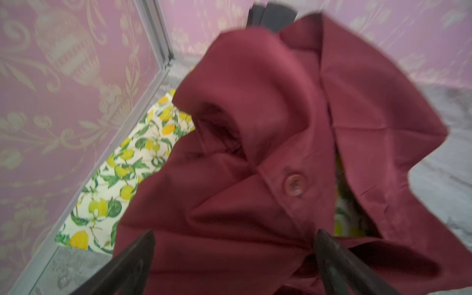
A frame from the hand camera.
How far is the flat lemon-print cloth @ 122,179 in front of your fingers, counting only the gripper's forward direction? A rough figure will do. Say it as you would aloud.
five inches
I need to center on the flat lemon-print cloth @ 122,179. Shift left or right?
left
